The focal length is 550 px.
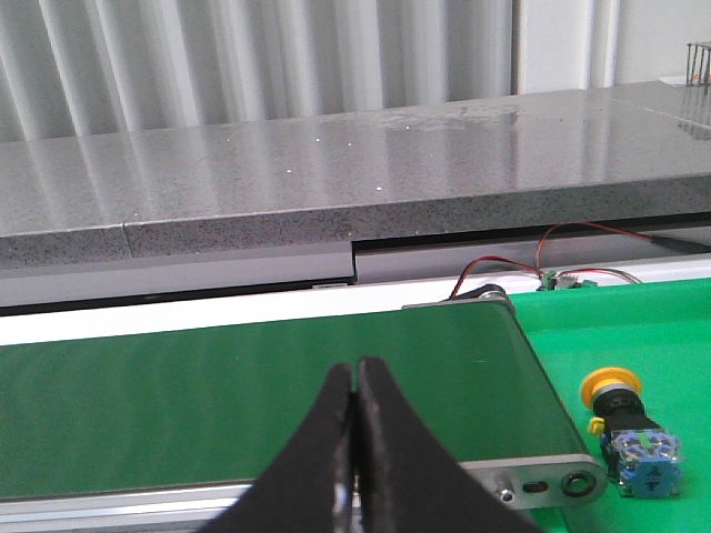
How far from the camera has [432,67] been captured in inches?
39.61

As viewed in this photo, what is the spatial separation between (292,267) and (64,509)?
34.9cm

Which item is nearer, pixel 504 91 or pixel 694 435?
pixel 694 435

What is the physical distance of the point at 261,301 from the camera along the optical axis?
0.569 m

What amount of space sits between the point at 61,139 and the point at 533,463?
3.434 feet

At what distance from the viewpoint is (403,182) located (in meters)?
0.590

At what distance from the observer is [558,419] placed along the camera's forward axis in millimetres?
279

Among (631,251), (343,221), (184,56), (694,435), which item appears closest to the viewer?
(694,435)

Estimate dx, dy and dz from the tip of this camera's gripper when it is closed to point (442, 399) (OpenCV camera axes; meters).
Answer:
(0.047, 0.048, 0.185)

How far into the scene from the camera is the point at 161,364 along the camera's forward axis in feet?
1.173

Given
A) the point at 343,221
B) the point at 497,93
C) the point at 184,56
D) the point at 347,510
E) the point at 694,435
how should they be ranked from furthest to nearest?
the point at 497,93 > the point at 184,56 > the point at 343,221 > the point at 694,435 > the point at 347,510

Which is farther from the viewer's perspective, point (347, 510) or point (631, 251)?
point (631, 251)

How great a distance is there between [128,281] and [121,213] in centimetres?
7.3

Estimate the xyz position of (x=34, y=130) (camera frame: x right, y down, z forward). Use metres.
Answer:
(-0.602, -0.234, 1.050)

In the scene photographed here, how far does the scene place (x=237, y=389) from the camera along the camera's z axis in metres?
0.327

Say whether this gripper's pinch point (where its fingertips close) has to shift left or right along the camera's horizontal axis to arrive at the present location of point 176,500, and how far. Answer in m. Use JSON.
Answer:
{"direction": "left", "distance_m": 0.086}

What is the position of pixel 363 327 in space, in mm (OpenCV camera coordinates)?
(8, 51, 377)

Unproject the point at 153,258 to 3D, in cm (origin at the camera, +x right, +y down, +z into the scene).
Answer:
(-20.6, 0.5, 57.1)

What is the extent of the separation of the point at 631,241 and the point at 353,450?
0.569 m

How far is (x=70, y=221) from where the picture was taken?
0.575m

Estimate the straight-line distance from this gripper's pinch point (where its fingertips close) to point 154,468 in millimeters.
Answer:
202

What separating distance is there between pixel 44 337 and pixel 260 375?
32.0cm

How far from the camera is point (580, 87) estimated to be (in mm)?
1043

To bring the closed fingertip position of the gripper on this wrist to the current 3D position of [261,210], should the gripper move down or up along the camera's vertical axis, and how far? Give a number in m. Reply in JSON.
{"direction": "up", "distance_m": 0.076}

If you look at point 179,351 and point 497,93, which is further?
point 497,93

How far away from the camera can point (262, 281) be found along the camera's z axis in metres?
0.596

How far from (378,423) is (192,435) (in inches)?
9.32
